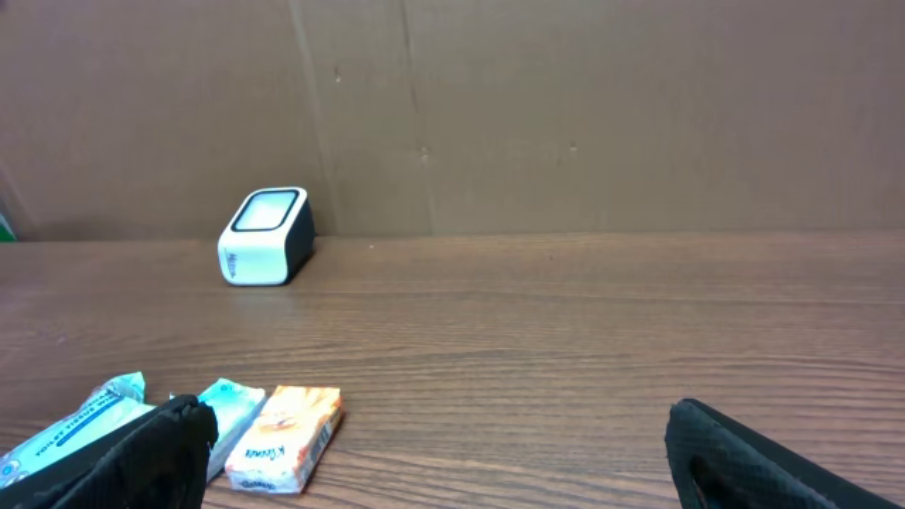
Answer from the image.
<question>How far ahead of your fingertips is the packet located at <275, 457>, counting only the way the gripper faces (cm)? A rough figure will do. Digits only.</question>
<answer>14</answer>
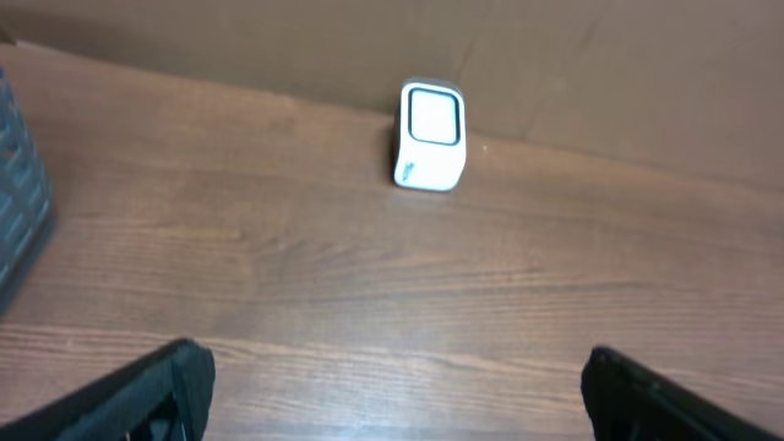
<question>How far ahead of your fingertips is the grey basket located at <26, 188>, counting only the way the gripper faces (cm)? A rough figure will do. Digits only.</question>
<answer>24</answer>
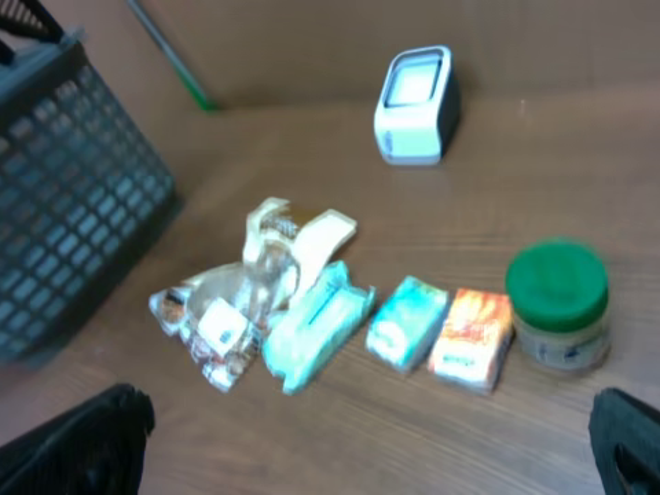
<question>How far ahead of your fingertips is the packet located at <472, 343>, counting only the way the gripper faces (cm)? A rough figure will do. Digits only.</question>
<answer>22</answer>
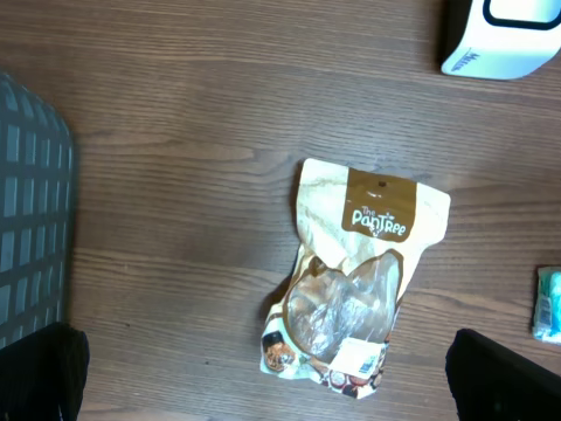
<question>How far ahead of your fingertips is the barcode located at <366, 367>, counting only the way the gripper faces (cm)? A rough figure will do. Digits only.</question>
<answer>20</answer>
